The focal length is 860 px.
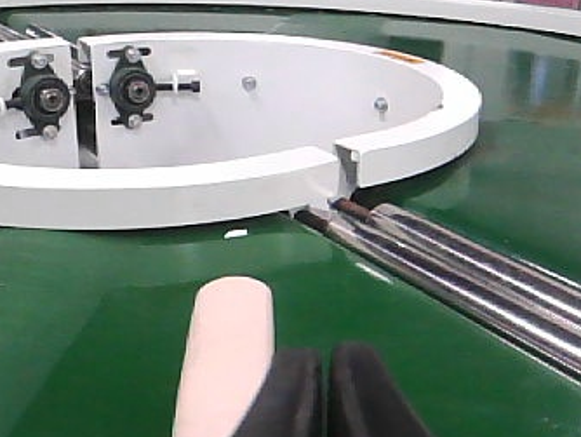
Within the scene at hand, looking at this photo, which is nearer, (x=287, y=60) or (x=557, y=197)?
(x=557, y=197)

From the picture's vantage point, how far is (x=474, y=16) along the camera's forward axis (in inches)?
60.26

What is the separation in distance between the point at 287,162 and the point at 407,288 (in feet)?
0.514

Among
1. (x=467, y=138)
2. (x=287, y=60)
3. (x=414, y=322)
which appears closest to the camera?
(x=414, y=322)

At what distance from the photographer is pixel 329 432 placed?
0.336 ft

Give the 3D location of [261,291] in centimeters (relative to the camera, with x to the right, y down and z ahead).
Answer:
(-1.4, 3.6, 42.2)

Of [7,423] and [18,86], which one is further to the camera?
[18,86]

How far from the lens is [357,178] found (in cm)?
68.9

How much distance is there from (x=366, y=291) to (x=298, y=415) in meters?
0.457

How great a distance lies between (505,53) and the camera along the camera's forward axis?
1.301 metres

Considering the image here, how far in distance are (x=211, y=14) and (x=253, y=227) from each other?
39.97 inches

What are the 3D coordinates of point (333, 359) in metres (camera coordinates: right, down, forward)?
(0.006, 0.019, 0.117)

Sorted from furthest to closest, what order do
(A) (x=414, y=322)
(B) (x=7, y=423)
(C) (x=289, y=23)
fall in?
(C) (x=289, y=23), (A) (x=414, y=322), (B) (x=7, y=423)

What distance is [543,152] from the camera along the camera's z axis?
836 millimetres

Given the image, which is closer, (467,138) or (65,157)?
(467,138)

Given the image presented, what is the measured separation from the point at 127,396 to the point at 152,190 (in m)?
0.205

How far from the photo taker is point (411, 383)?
0.456 m

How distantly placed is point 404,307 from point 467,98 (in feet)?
1.273

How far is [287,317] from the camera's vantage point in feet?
1.702

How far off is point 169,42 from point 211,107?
0.100m

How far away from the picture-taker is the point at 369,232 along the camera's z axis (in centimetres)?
63.9

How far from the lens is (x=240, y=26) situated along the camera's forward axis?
1.477 m

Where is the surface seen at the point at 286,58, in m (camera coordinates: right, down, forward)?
(-0.005, -0.211, 1.124)
